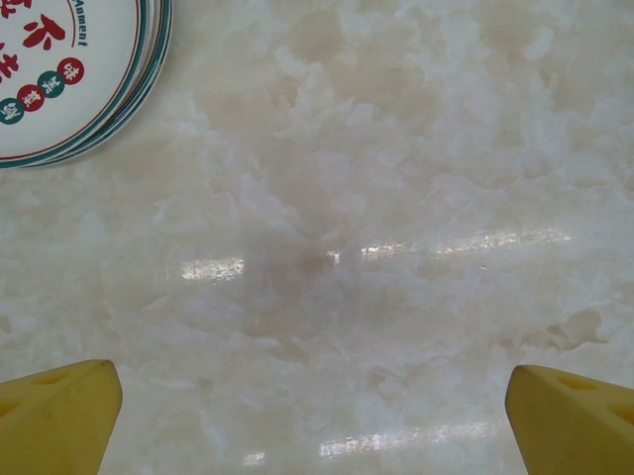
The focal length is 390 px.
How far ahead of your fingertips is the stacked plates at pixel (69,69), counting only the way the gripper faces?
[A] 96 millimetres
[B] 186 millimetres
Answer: B
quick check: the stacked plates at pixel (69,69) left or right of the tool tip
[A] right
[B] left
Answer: B
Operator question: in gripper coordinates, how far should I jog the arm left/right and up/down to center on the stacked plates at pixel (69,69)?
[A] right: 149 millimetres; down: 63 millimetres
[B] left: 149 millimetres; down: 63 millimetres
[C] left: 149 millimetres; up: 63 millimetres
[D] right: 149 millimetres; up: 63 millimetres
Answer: C
